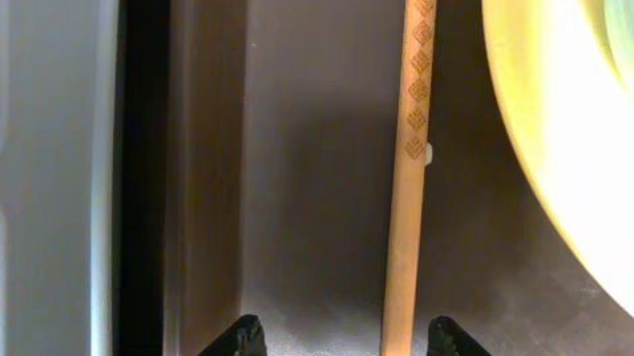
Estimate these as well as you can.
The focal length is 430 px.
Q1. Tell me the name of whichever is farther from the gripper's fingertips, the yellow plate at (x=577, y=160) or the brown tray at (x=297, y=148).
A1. yellow plate

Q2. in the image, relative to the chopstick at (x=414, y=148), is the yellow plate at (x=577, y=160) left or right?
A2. right

